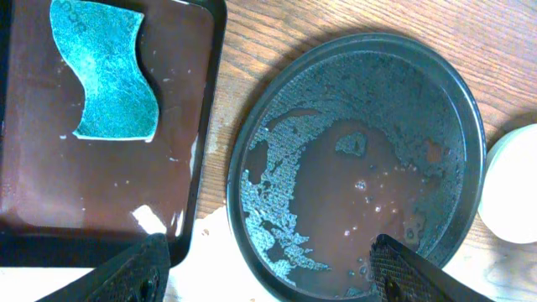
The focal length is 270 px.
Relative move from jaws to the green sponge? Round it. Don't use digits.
left by fifteen centimetres; up by seven centimetres; forward by eighteen centimetres

